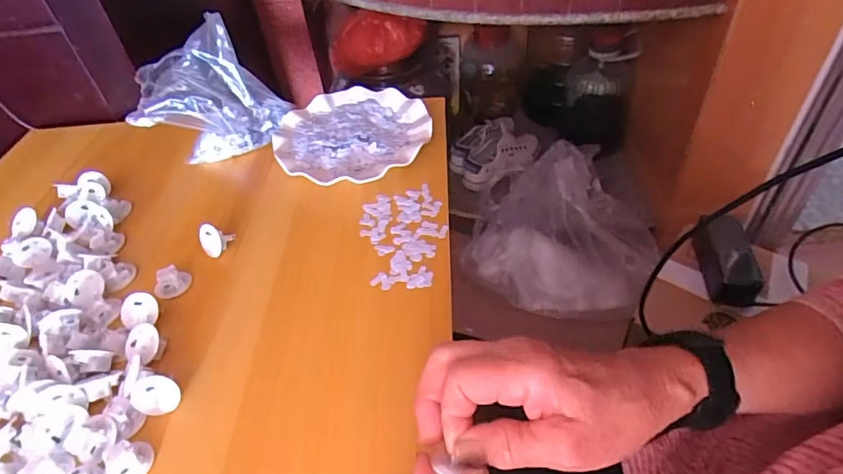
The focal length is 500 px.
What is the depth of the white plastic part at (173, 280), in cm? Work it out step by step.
Edge pixels: (154, 282), (191, 282)
True size ≈ 3.4 cm
Size in the image = 191 − 154 = 37 px
Depth = focal length × true size ÷ size in the image = 500 × 3.4 ÷ 37 = 45.9 cm
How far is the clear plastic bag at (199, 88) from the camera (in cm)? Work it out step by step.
Edge pixels: (168, 53), (250, 152)
True size ≈ 15.5 cm
Size in the image = √((250 − 168)² + (152 − 53)²) = 129 px
Depth = focal length × true size ÷ size in the image = 500 × 15.5 ÷ 129 = 60.1 cm
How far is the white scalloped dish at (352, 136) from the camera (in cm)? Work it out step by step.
Edge pixels: (274, 155), (431, 117)
True size ≈ 19.1 cm
Size in the image = √((431 − 274)² + (155 − 117)²) = 162 px
Depth = focal length × true size ÷ size in the image = 500 × 19.1 ÷ 162 = 59.0 cm
